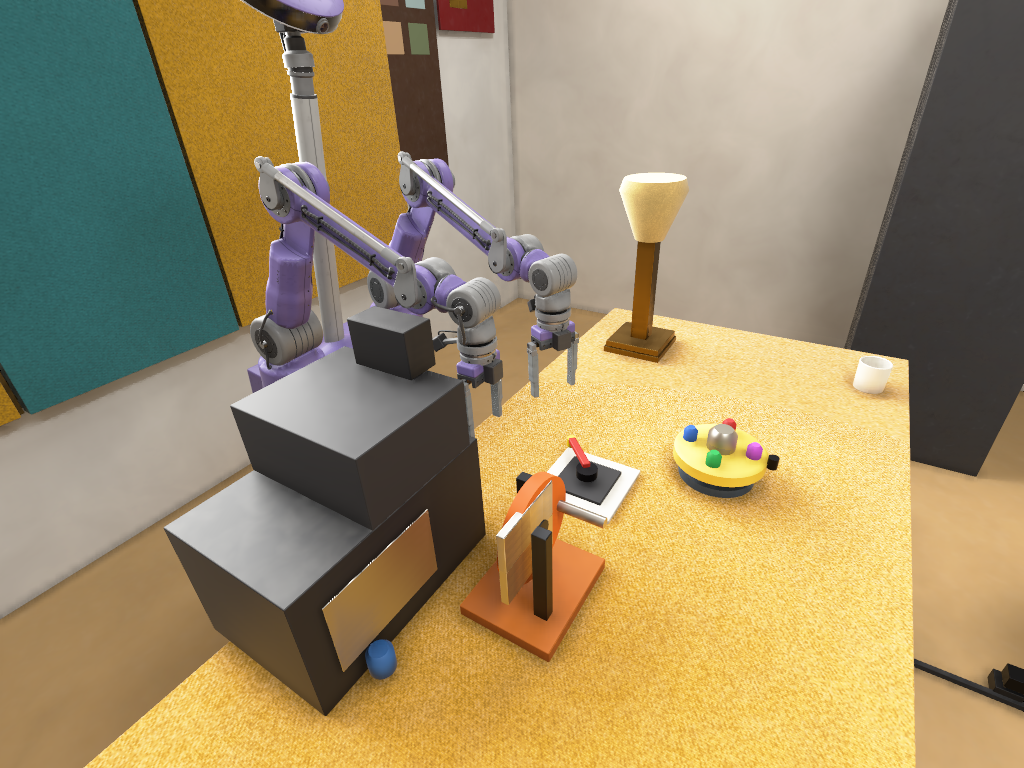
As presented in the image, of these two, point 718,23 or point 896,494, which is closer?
point 896,494

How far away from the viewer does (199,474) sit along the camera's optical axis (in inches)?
87.28

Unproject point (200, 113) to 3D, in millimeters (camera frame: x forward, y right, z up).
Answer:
(1813, -1065, 925)

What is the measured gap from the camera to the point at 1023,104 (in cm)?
161.6

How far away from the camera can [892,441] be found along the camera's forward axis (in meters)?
1.175

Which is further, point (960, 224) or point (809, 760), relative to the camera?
point (960, 224)

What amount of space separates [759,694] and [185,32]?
231.8 cm

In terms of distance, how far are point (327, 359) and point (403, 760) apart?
1.910ft

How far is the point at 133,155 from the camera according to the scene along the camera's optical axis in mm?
1670

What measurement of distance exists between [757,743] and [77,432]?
2139 mm

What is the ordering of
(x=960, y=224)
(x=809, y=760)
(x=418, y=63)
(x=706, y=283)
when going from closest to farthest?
(x=809, y=760), (x=960, y=224), (x=418, y=63), (x=706, y=283)

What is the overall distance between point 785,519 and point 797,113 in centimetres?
248.8

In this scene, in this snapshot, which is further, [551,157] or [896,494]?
[551,157]

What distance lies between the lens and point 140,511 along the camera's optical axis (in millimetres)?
2047

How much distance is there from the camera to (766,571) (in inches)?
34.95

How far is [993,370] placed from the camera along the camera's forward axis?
6.403ft

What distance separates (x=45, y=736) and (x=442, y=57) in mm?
3154

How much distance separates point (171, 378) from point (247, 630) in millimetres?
1642

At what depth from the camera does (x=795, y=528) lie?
96.7cm

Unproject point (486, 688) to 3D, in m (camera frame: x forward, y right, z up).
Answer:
(0.737, -0.035, -0.423)

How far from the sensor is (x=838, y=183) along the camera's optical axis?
8.826 ft

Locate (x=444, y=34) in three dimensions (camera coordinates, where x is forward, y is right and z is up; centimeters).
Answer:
(280.0, -35.6, 184.5)

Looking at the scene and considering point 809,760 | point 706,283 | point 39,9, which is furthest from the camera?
point 706,283
